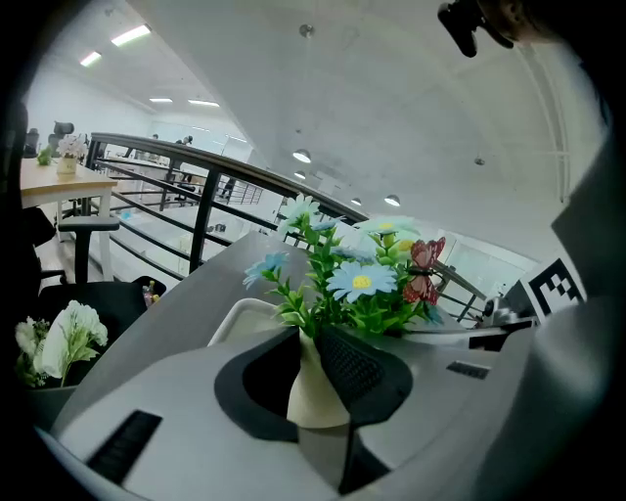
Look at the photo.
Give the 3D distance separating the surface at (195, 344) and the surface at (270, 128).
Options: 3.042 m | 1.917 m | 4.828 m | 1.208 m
4.828 m
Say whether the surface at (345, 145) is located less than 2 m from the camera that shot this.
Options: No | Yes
No
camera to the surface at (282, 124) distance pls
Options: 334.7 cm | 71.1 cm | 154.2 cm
334.7 cm
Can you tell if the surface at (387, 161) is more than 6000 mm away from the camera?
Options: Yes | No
No
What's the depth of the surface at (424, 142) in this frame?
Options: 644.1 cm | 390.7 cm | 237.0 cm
237.0 cm
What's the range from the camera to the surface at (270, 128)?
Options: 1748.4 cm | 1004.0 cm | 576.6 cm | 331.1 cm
331.1 cm
